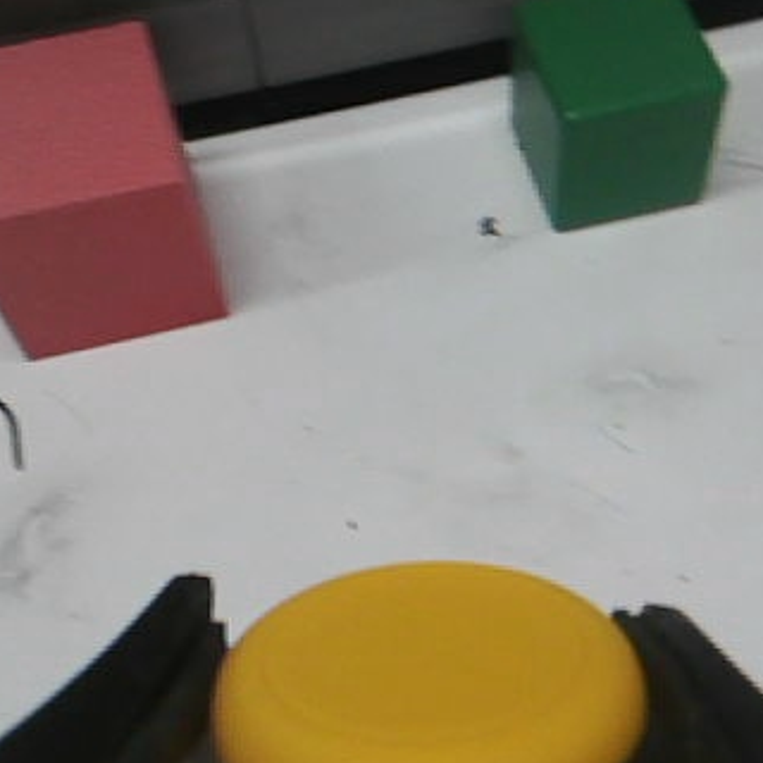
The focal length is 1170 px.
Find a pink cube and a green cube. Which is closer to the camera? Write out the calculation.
Pink cube: at (72, 213), depth ≈ 29.2 cm
Green cube: at (618, 84), depth ≈ 32.2 cm
Depths: 29.2 < 32.2
Closer: pink cube
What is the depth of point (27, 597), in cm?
30.0
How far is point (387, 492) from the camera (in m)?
0.315
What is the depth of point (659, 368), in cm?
33.4
